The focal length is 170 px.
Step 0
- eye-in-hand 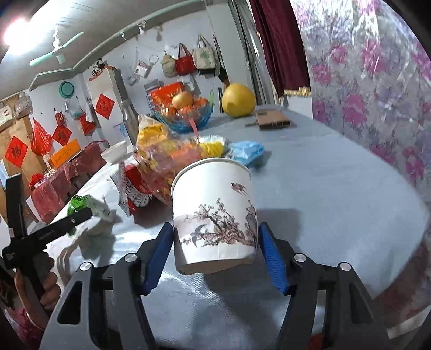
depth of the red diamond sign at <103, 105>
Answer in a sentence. It's about 193.5 cm away.
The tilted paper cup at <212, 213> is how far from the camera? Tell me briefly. About 10.0 cm.
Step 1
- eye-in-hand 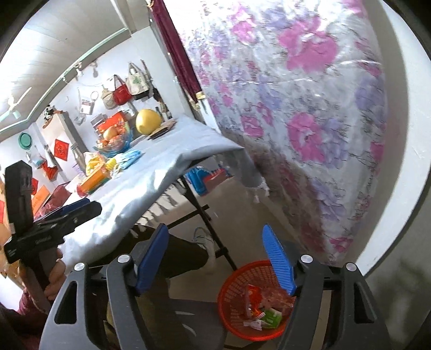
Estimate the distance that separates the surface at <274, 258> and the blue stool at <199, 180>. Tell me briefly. About 130.9 cm apart.
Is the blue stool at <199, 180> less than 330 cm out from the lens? Yep.
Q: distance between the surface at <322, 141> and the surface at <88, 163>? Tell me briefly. About 90.2 cm.
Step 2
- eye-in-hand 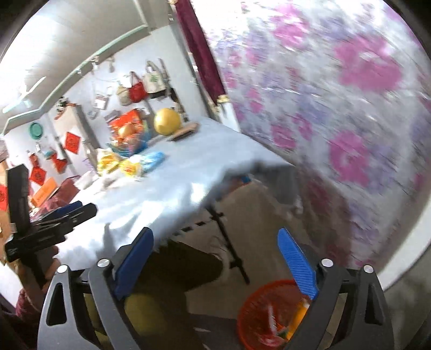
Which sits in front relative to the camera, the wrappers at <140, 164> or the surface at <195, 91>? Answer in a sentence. The wrappers at <140, 164> are closest.
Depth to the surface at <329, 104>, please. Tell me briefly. 21.3 cm.
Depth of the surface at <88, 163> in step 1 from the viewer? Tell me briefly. Estimated at 62.9 cm.
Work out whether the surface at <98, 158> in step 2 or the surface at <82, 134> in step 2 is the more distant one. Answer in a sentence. The surface at <82, 134> in step 2 is the more distant one.
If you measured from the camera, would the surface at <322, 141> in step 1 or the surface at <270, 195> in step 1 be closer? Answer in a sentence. That would be the surface at <322, 141> in step 1.
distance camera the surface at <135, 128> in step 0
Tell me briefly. Approximately 57.3 cm.
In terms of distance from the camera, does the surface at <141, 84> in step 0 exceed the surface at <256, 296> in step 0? Yep.
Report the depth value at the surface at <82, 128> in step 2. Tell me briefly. Depth: 189.0 cm.
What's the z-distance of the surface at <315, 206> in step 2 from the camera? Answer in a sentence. I'd estimate 42.0 cm.
